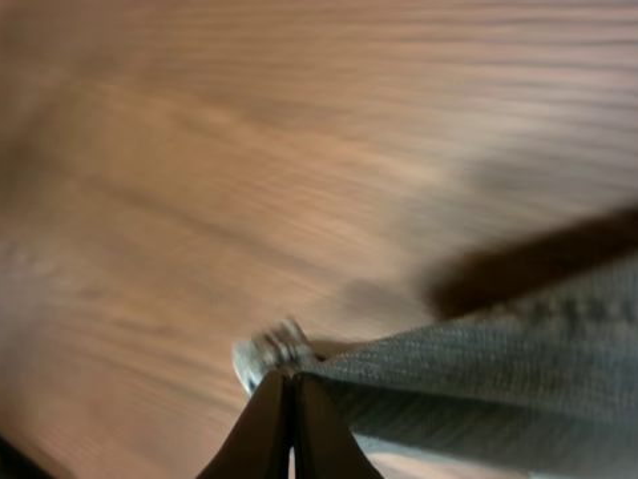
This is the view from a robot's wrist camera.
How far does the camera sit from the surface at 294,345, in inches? 11.0
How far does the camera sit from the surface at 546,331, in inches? 8.4
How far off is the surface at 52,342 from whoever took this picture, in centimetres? 37.5
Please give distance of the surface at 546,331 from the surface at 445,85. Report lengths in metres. 0.132
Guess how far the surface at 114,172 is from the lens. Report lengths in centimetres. 32.1
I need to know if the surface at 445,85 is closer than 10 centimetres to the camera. No
